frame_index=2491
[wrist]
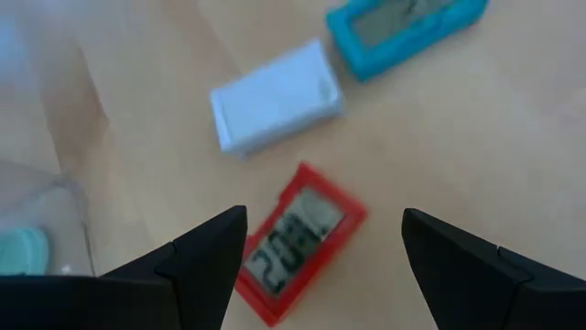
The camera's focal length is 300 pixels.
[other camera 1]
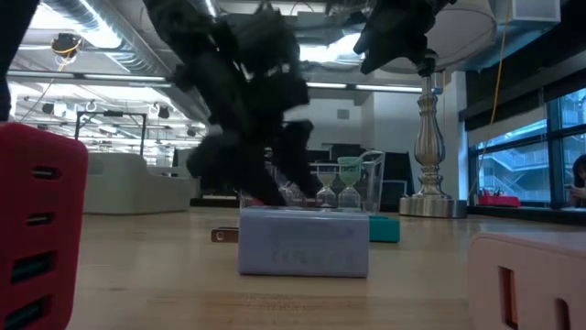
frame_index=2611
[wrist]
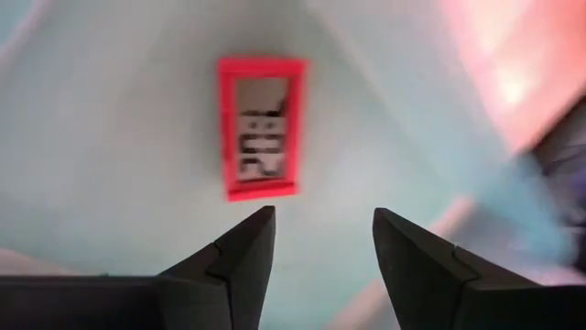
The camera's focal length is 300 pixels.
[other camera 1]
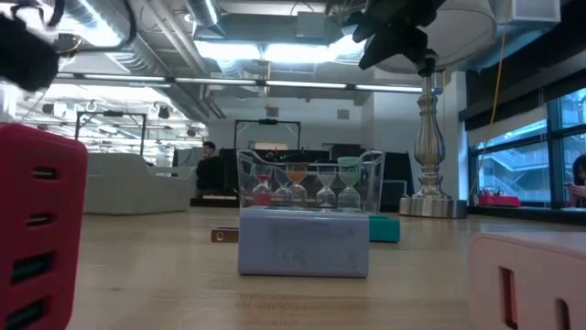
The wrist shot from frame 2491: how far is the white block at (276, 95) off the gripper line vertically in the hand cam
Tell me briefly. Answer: Around 4.0 centimeters up, I think.
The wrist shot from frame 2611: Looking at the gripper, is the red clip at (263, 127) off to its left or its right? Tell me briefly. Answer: Going by the photo, left.
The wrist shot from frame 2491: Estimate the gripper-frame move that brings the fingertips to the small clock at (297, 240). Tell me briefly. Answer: About 0.9 centimeters left, 1.7 centimeters down and 1.2 centimeters forward.
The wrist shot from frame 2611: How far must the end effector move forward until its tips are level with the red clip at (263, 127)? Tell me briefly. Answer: It's 3.1 centimeters.
